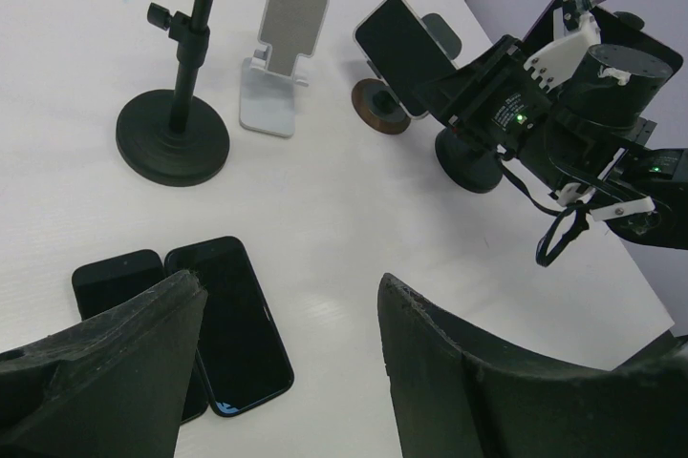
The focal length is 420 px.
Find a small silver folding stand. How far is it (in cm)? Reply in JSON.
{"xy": [279, 54], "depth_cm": 45.2}
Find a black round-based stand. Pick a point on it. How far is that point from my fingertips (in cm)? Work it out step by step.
Where the fingertips would meet: pixel (287, 279), depth ≈ 14.9 cm
Black round-based stand: pixel (471, 167), depth ≈ 57.7 cm
Forward = object depth - fingertip depth = 57.7 - 14.9 = 42.8 cm
Right of the fingertips ≈ 24.3 cm
Down from the fingertips ≈ -10.9 cm
Straight-line distance = √(forward² + right² + down²) = √(42.8² + 24.3² + (-10.9)²) = 50.4 cm
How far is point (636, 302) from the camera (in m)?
0.622
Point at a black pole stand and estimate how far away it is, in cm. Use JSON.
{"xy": [172, 138], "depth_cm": 40.8}
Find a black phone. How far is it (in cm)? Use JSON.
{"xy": [395, 40], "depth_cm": 50.4}
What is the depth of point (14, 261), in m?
0.327
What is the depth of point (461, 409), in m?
0.068
